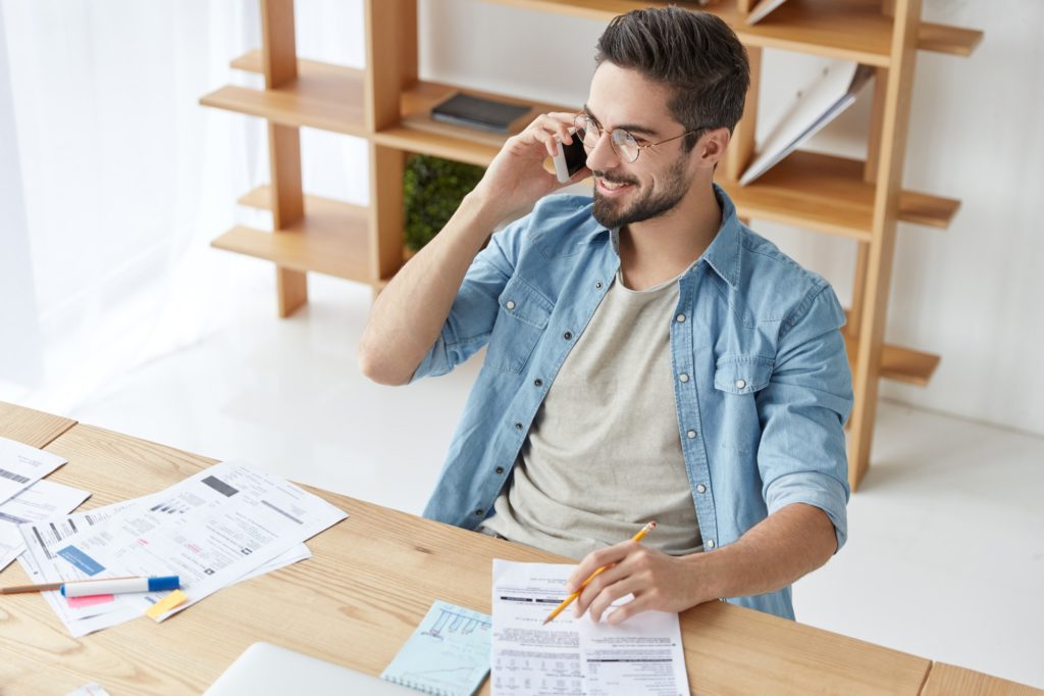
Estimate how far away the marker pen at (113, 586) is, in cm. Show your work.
Opposite edges: (59, 590), (180, 583)
True size across the view: about 14.5 cm
Apparent size = sqrt((180 - 59)^2 + (590 - 583)^2) = 121 px
Focal length: about 2440 px
Depth = focal length * true size / apparent size = 2440 * 14.5 / 121 = 292.4 cm
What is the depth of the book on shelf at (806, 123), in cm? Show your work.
Opposite edges: (739, 183), (869, 66)
True size across the view: about 31.5 cm
Apparent size = sqrt((869 - 739)^2 + (183 - 66)^2) = 175 px
Depth = focal length * true size / apparent size = 2440 * 31.5 / 175 = 439.2 cm
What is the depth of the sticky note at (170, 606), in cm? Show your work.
Opposite edges: (148, 617), (186, 593)
True size across the view: about 5.4 cm
Apparent size = sqrt((186 - 148)^2 + (617 - 593)^2) = 45 px
Depth = focal length * true size / apparent size = 2440 * 5.4 / 45 = 292.8 cm
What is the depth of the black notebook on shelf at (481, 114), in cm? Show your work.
Opposite edges: (435, 105), (519, 121)
True size across the view: about 17.3 cm
Apparent size = sqrt((519 - 435)^2 + (121 - 105)^2) = 86 px
Depth = focal length * true size / apparent size = 2440 * 17.3 / 86 = 490.8 cm
